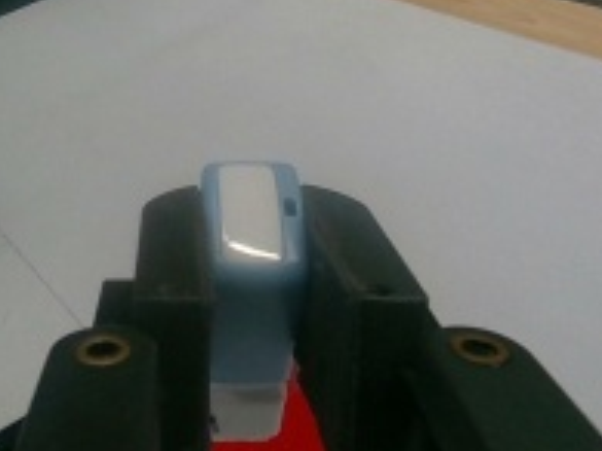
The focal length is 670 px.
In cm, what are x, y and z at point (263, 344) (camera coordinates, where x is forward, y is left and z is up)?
(9.7, 0.6, -1.7)

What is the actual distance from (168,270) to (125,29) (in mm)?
408

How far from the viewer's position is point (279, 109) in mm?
361

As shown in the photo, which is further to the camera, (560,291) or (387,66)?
(387,66)

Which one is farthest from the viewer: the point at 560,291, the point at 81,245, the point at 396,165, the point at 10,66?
the point at 10,66

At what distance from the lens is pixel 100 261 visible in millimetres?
280

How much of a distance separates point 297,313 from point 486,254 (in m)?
0.196

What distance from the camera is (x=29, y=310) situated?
0.260 metres

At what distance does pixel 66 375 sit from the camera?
0.063 meters

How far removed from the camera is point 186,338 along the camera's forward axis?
0.074 metres

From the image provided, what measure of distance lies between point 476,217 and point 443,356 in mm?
227

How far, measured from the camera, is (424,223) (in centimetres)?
29.1

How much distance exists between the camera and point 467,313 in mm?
255

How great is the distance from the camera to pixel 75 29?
1.479 ft

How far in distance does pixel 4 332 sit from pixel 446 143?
0.710 ft

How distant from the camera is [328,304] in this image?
0.273 feet

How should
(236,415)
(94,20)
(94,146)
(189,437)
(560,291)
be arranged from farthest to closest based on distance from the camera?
(94,20), (94,146), (560,291), (236,415), (189,437)

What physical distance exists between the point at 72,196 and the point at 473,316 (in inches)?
7.38

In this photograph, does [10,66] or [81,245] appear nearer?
[81,245]

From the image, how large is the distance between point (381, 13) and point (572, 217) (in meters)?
0.206

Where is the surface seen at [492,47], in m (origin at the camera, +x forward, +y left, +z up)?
(0.397, -0.106, 0.100)

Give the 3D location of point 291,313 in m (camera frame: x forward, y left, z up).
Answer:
(0.094, 0.002, -0.012)

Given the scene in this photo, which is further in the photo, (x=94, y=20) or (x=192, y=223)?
(x=94, y=20)
